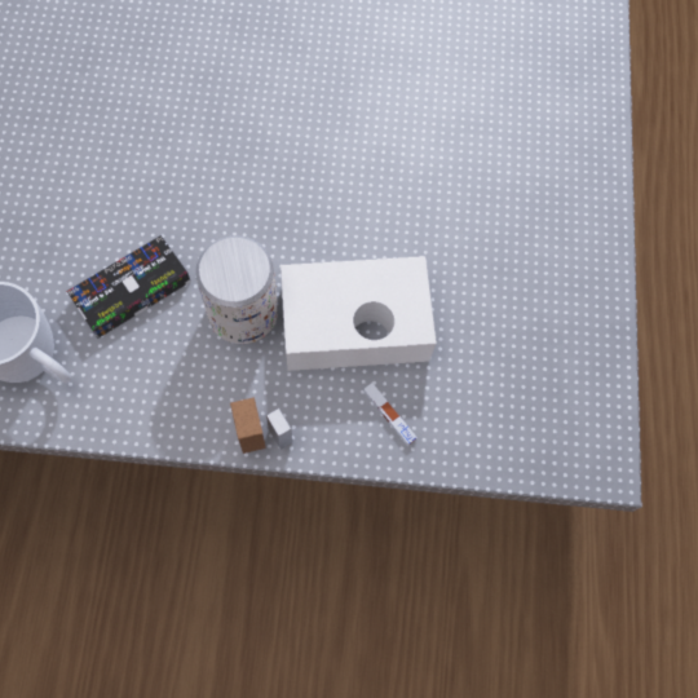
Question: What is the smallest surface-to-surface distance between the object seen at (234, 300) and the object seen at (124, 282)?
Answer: 3 centimetres

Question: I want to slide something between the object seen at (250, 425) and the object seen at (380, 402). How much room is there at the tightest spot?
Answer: 11 centimetres

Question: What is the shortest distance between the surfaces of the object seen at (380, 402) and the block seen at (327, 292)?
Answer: 2 centimetres

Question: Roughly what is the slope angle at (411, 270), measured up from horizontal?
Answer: 0°

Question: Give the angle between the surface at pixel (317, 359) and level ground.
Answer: 90°

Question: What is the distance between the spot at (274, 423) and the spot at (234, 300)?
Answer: 12 centimetres

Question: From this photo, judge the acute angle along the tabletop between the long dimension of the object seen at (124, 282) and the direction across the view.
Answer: 36°

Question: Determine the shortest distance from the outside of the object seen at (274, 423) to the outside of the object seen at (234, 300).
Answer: 9 centimetres

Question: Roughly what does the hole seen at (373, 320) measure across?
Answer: 4 centimetres

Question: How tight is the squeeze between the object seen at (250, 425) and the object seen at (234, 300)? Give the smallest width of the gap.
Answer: 8 centimetres

